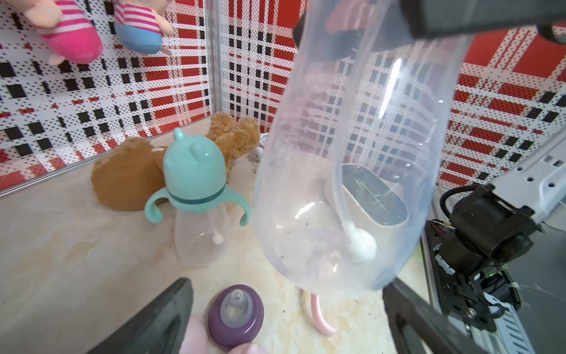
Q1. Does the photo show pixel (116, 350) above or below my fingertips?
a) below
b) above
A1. a

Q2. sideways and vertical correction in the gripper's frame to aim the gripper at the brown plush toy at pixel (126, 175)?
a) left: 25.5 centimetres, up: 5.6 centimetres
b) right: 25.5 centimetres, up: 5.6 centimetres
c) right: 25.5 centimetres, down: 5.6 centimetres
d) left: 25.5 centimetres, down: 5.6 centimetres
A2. d

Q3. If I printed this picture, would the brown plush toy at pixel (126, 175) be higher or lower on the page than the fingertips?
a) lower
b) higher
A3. b

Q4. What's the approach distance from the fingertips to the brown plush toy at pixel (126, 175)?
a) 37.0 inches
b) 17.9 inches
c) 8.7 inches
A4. c

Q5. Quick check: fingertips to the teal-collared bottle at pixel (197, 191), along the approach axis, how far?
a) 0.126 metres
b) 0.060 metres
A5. a

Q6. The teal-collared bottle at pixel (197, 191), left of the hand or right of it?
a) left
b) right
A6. a

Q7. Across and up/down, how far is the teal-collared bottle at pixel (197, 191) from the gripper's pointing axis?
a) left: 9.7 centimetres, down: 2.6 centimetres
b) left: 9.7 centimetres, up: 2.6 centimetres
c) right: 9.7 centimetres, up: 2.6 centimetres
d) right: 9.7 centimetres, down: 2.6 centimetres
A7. a

